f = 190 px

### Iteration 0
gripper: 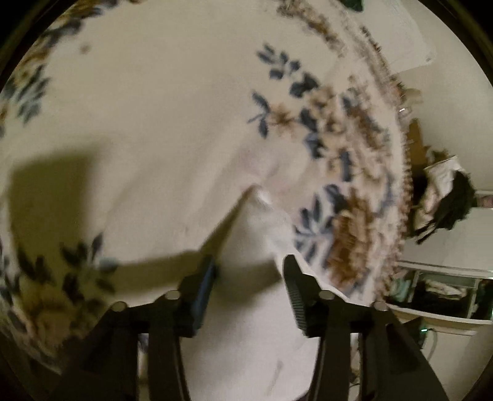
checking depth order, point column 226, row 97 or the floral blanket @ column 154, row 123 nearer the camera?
the floral blanket @ column 154, row 123

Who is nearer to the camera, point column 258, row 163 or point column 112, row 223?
point column 112, row 223

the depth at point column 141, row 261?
roughly 0.111 m


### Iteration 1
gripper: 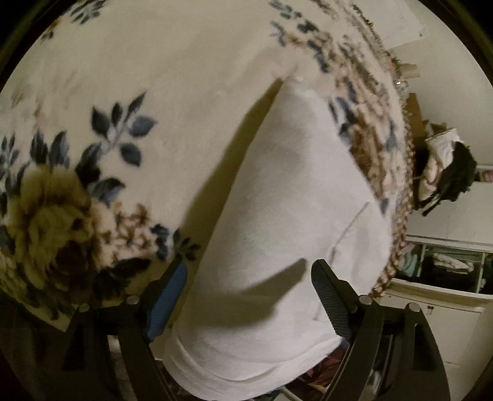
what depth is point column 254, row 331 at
roughly 0.104 m

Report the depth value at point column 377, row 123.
roughly 0.259 m

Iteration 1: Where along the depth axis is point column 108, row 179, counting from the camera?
roughly 0.102 m

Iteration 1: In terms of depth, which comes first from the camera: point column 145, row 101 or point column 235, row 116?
point column 145, row 101

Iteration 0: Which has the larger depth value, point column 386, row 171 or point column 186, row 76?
point column 386, row 171

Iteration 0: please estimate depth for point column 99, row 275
roughly 0.097 m

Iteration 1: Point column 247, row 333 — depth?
roughly 0.104 m

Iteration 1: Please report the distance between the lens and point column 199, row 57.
roughly 0.106 m

